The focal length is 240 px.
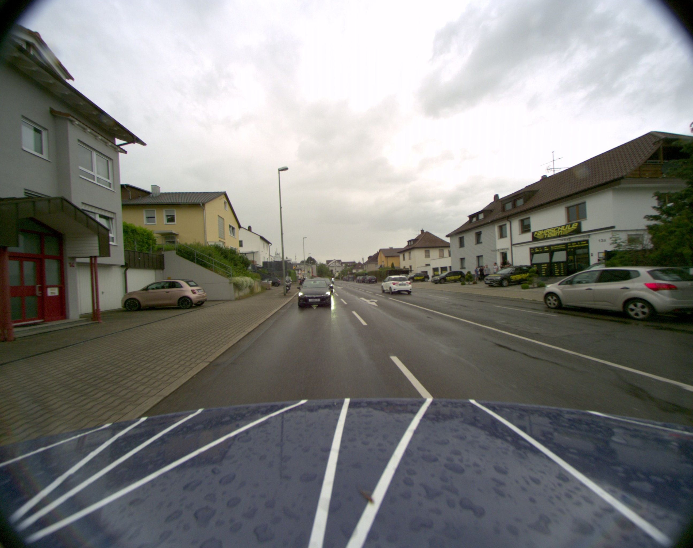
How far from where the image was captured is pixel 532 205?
2153cm

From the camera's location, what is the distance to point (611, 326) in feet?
23.7

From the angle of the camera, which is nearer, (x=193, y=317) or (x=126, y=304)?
(x=193, y=317)

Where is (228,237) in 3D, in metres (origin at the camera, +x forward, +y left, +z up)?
(29.59, 14.52, 4.75)

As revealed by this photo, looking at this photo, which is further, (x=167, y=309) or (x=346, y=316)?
(x=167, y=309)

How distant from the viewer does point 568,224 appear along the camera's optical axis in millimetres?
18495

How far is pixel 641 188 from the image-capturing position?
15966mm

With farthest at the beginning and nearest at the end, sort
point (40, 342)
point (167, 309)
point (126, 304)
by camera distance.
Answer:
1. point (167, 309)
2. point (126, 304)
3. point (40, 342)

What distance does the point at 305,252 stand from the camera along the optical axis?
177 ft

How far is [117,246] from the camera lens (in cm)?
1262

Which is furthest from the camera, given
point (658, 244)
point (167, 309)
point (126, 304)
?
point (167, 309)

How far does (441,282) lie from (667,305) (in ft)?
75.4

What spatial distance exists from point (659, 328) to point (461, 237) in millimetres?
27859

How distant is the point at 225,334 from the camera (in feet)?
23.3

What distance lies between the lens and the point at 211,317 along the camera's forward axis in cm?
1010

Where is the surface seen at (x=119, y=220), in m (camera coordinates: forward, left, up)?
(12.91, 12.09, 2.95)

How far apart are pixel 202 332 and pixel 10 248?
482cm

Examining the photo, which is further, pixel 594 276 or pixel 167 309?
pixel 167 309

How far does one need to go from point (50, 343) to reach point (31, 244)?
4.28 metres

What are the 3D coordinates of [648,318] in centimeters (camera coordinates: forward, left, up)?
(688, -848, -116)

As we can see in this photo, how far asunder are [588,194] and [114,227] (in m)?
29.1

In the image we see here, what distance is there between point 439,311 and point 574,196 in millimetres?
16314

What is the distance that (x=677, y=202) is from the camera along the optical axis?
9.50m
